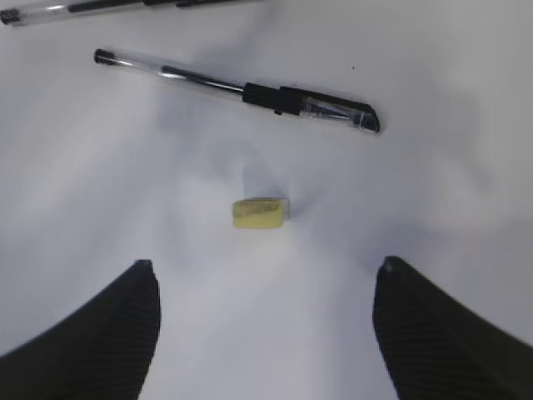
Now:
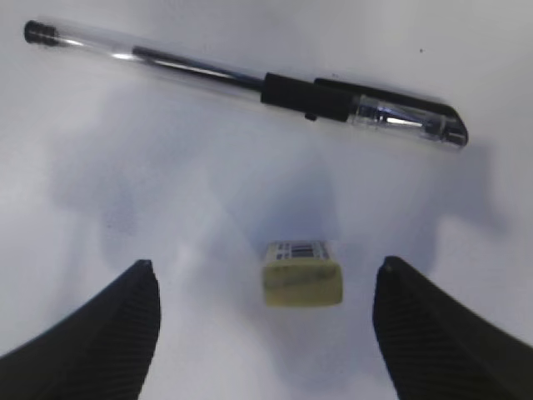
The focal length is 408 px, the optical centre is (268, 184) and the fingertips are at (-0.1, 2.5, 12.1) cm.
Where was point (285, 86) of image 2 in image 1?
[258, 91]
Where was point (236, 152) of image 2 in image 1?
[226, 136]
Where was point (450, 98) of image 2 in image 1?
[370, 99]
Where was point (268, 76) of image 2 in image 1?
[247, 84]
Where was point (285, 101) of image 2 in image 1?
[257, 101]
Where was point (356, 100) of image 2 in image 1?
[304, 100]
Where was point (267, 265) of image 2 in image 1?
[236, 201]
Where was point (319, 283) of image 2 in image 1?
[268, 213]
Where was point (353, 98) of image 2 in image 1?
[302, 99]
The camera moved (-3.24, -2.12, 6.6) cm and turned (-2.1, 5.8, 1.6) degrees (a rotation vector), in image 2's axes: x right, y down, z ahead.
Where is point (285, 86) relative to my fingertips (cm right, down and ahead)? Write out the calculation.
In image 1: (258, 91)
Lens distortion: small
With the camera's turn undone = (258, 91) rotated by (2.1, -5.8, -1.6) degrees = (213, 75)
Shift in x = 213 - 285 = -72 px
Pixels from centre = 213 - 268 = -55 px
Depth = (focal length · move right - pixels from centre · move ahead) / shift = (408 · (-3.24) - (-55) · 6.6) / (-72) = (-1321.92 - (-363)) / (-72) = -958.92 / (-72) = 13.3 cm
Right of the camera = (x - centre x) · depth / focal length = (285 - 268) · 13.3 / 408 = 0.6 cm
Down from the camera = (y - centre y) · depth / focal length = (86 - 184) · 13.3 / 408 = -3.2 cm
From the fingertips = (right, down, depth) - fingertips = (0.6, -3.2, 13.3) - (-0.1, 2.5, 12.1) = (0.7, -5.7, 1.2) cm
If I closed now, would that point be between the fingertips? no
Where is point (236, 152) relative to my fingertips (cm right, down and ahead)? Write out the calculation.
In image 1: (226, 136)
Lens distortion: small
With the camera's turn undone = (226, 136) rotated by (2.1, -5.8, -1.6) degrees = (182, 122)
Shift in x = 182 - 236 = -54 px
Pixels from centre = 182 - 268 = -86 px
Depth = (focal length · move right - pixels from centre · move ahead) / shift = (408 · (-3.24) - (-86) · 6.6) / (-54) = (-1321.92 - (-567.6)) / (-54) = -754.32 / (-54) = 14.0 cm
Right of the camera = (x - centre x) · depth / focal length = (236 - 268) · 14.0 / 408 = -1.1 cm
Down from the camera = (y - centre y) · depth / focal length = (152 - 184) · 14.0 / 408 = -1.1 cm
From the fingertips = (right, down, depth) - fingertips = (-1.1, -1.1, 14.0) - (-0.1, 2.5, 12.1) = (-1.0, -3.6, 1.9) cm
If I closed now, would that point be between the fingertips? no
